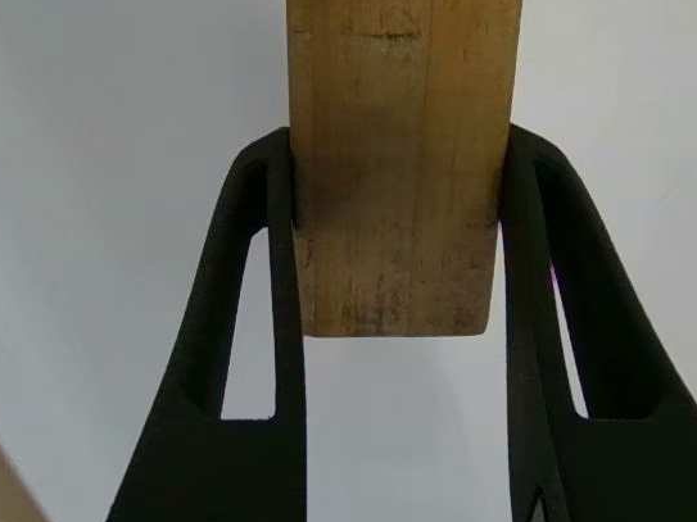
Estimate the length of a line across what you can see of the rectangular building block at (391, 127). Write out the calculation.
Real size ~ 3.0 cm
Endpoints: (290, 127), (508, 127)
Apparent size = 508 - 290 = 218 px
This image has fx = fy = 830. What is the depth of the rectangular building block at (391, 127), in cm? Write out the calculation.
Depth = focal length * real size / apparent size = 830 * 3.0 / 218 = 11.4 cm
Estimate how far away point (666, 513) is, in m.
0.07
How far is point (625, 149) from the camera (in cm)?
26.6
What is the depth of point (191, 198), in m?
0.27
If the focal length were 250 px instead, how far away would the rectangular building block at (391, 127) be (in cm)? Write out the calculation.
Depth = focal length * real size / apparent size = 250 * 3.0 / 218 = 3.4 cm
